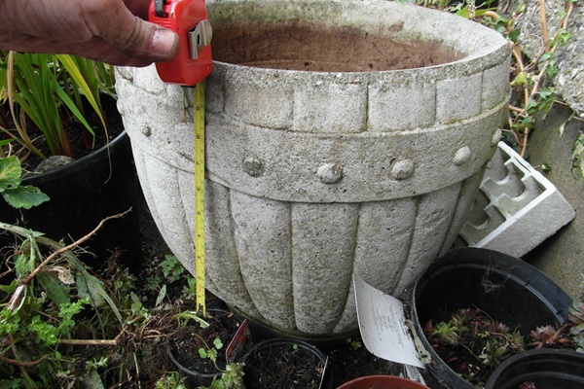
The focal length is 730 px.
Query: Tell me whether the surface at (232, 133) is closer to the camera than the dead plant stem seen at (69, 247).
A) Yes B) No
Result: A
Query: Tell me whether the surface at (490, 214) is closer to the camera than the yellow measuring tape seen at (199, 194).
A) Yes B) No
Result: B
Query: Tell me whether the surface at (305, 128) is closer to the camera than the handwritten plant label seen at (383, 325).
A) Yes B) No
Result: A
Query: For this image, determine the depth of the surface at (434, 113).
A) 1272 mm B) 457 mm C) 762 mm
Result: C
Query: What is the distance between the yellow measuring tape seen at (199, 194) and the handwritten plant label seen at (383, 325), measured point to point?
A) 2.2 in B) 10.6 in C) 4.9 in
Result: B
